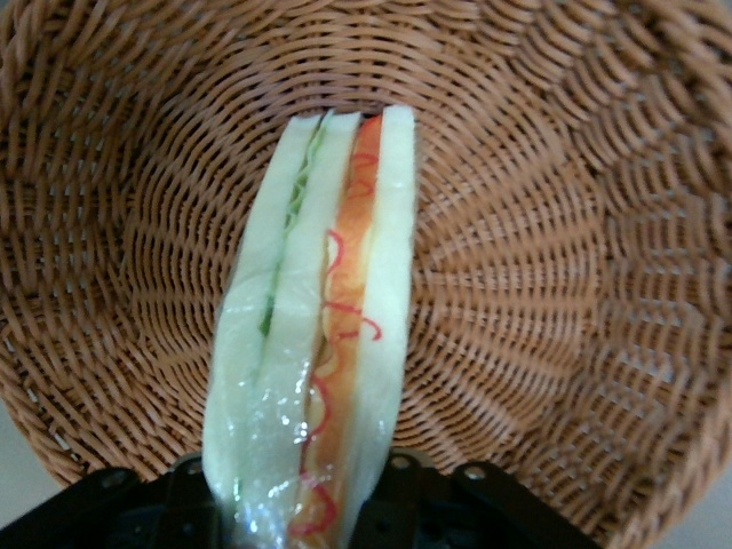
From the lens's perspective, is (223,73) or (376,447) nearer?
(376,447)

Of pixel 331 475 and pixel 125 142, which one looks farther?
pixel 125 142

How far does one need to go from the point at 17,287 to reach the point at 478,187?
195 mm

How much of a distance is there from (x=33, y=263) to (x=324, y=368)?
0.15m

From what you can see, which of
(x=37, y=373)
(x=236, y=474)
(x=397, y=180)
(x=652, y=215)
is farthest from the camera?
(x=37, y=373)

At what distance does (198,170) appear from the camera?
0.20m

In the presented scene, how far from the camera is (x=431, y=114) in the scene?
0.601 feet

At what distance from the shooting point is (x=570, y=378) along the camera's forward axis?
197 mm

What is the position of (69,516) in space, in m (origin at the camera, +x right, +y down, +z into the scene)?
(-0.065, 0.051, 0.096)

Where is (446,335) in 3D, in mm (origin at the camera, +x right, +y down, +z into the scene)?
(35, 25, 203)

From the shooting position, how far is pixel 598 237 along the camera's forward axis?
184 millimetres

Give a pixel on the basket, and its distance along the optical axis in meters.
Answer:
(549, 263), 0.187 meters

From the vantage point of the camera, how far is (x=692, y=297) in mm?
157

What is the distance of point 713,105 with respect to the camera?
132 mm

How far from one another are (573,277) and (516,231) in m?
0.03

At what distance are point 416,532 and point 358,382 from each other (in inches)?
1.41

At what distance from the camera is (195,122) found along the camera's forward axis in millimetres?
193

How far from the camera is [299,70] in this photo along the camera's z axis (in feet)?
0.60
